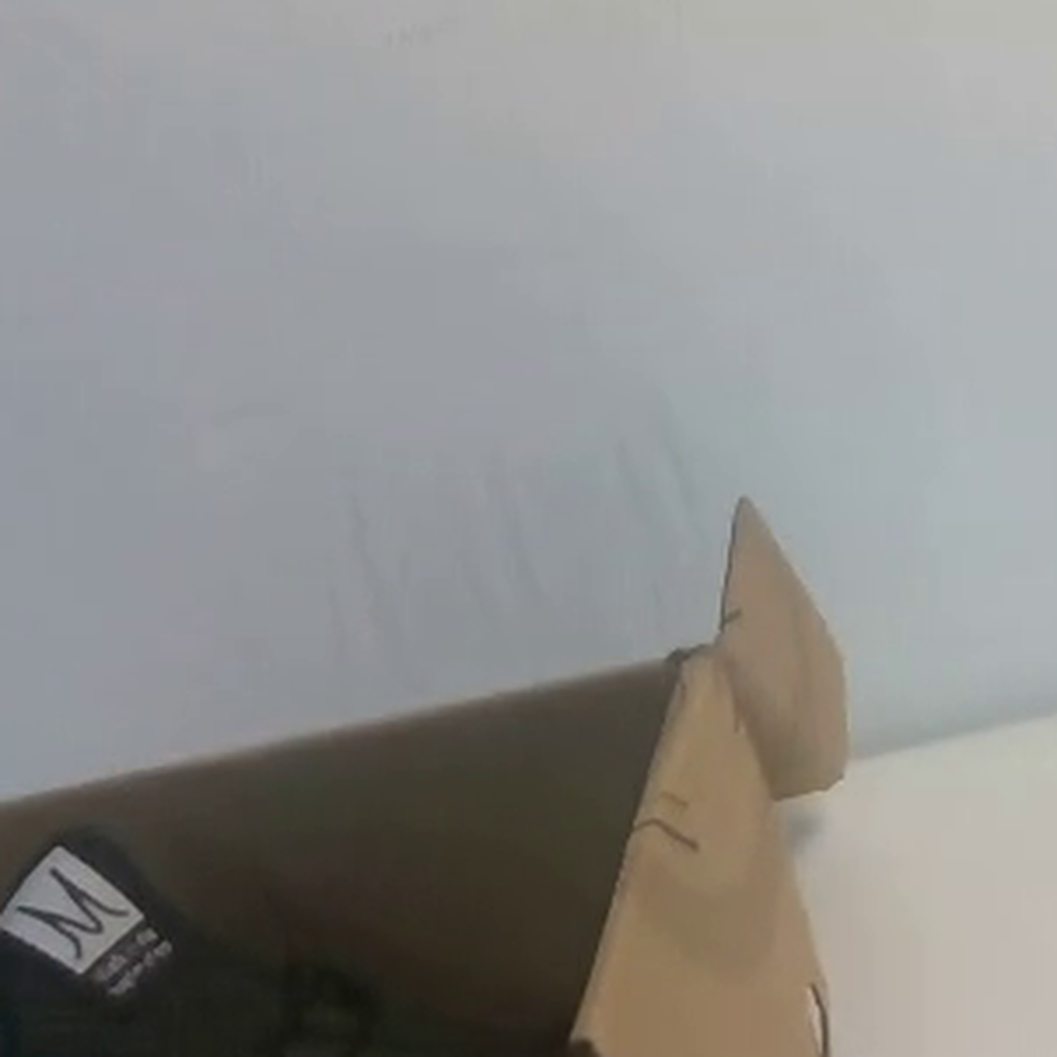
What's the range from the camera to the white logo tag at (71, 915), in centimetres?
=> Roughly 51.1 centimetres.
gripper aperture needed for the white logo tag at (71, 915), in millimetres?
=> Roughly 25 millimetres.
